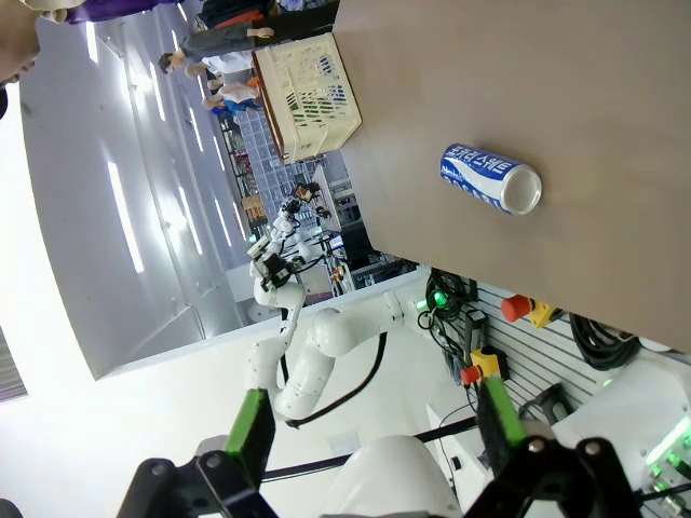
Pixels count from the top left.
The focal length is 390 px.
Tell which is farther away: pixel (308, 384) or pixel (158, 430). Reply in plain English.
From the camera's viewpoint, the farther of pixel (308, 384) and pixel (158, 430) is pixel (158, 430).
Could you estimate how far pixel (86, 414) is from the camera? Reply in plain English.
The distance between the lens and pixel (86, 414) is 1.64m.
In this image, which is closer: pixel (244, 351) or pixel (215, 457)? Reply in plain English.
Between pixel (244, 351) and pixel (215, 457), the one more in the foreground is pixel (215, 457).
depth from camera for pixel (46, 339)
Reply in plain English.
Along the camera's viewing axis, pixel (46, 339) is 1.68m out.
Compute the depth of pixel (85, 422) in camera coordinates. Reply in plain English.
The range from the camera to pixel (85, 422) is 1.65m.
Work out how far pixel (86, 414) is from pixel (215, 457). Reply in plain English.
Pixel (86, 414) and pixel (215, 457) sit about 2.10m from each other.
